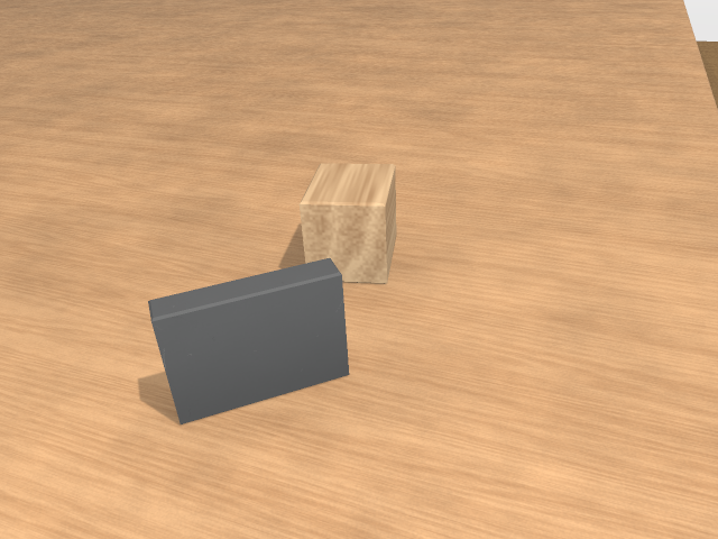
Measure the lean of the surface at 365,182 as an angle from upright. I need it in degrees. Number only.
90
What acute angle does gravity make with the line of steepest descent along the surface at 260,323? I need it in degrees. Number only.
0
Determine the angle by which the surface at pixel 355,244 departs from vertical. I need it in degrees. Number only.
0
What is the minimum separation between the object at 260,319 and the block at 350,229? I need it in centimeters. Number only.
5.3
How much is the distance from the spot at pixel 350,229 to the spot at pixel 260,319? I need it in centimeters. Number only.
8.0
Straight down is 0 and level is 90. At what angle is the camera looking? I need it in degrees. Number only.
58
